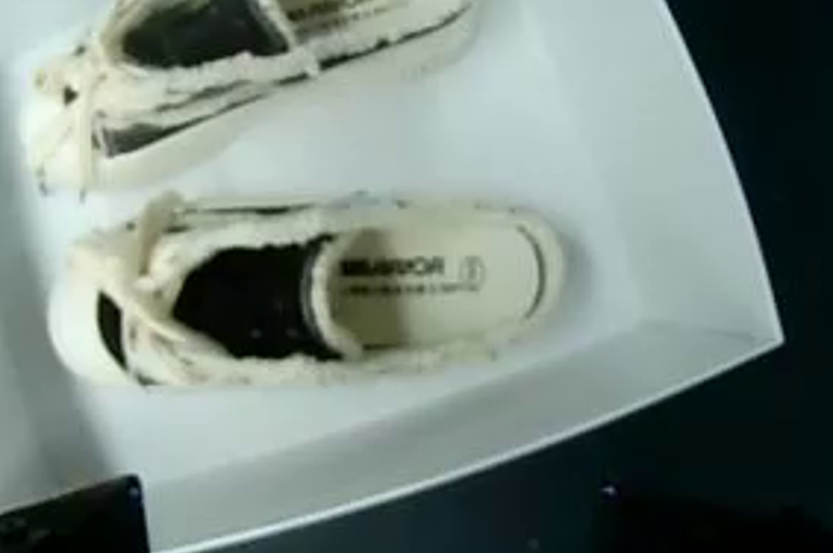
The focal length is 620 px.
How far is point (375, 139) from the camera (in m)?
0.33
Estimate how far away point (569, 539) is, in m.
0.32
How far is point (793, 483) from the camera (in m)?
0.31
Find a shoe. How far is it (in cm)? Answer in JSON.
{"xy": [263, 7], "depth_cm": 27.1}
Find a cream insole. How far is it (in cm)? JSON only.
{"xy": [413, 286], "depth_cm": 29.5}
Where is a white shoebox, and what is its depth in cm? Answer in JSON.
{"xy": [569, 116], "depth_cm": 32.3}
